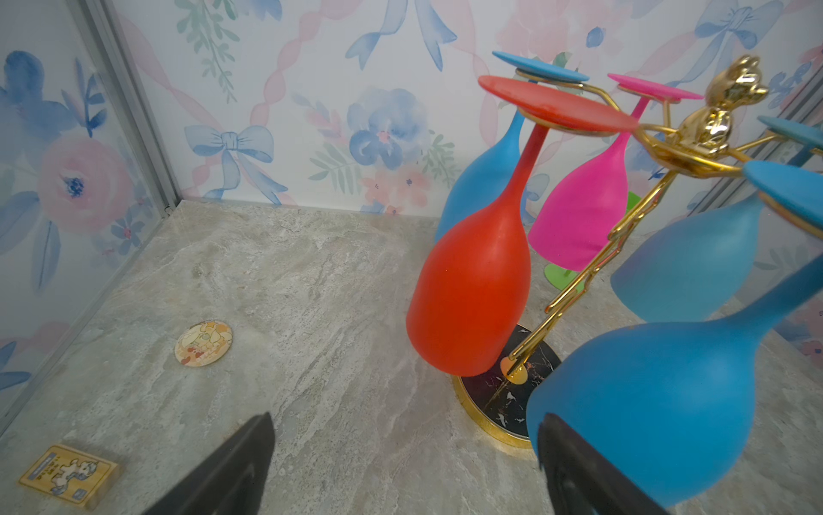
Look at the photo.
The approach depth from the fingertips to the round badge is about 0.205 m.
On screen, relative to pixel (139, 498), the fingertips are higher.
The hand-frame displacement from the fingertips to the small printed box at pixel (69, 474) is 0.275 m left, 0.162 m down and 0.081 m forward.
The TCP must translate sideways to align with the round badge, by 0.232 m left.
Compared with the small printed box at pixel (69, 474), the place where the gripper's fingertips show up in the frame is higher.
